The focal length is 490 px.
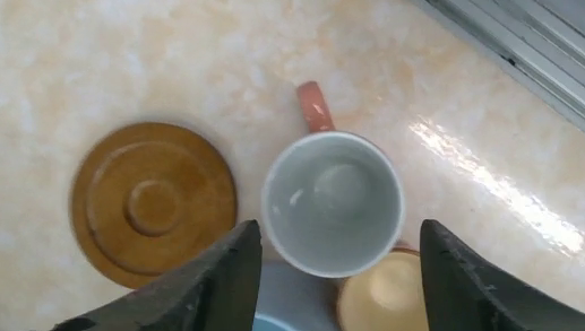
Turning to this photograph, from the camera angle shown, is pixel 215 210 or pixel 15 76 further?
pixel 15 76

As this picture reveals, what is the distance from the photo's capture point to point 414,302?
0.27 metres

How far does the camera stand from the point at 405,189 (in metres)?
0.31

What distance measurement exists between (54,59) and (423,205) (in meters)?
0.27

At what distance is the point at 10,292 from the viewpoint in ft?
1.17

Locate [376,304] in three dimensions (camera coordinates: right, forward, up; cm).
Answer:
(4.9, 27.8, -8.0)

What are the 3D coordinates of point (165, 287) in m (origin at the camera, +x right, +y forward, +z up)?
(-0.024, 0.098, -0.023)

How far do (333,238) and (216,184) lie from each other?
95 mm

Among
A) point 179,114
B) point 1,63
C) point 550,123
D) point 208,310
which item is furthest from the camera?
point 1,63

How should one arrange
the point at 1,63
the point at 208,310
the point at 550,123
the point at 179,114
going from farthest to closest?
the point at 1,63 → the point at 179,114 → the point at 550,123 → the point at 208,310

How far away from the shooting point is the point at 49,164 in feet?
1.16

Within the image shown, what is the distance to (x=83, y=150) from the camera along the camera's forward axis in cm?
34.8

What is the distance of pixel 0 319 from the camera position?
358mm

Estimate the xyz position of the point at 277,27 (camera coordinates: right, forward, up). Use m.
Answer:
(-0.009, 0.325, 0.091)

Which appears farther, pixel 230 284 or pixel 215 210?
pixel 215 210

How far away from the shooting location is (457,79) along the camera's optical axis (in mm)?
304

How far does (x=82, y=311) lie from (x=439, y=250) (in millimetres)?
304

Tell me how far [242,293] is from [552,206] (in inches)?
9.98

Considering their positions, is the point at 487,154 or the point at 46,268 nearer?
the point at 487,154

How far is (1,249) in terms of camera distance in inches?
14.09

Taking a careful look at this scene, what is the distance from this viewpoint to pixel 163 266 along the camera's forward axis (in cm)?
33.0

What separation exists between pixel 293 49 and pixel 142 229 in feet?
0.51
